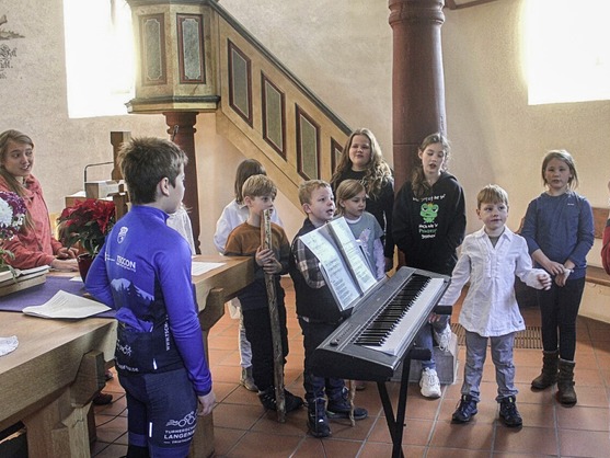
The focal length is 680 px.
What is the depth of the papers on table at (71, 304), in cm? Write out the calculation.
Opposite edges: (23, 308), (109, 310)
Actual size: about 33.6 cm
Size in the image = sqrt((109 - 23)^2 + (310 - 308)^2) = 86 px
Distance from the camera = focal length * actual size / size in the image = 680 * 33.6 / 86 = 265.7 cm
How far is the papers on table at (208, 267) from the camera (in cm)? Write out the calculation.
Opposite edges: (191, 263), (225, 263)
Actual size: about 17.3 cm
Size in the image = 225 - 191 = 34 px
Distance from the camera = focal length * actual size / size in the image = 680 * 17.3 / 34 = 346.0 cm
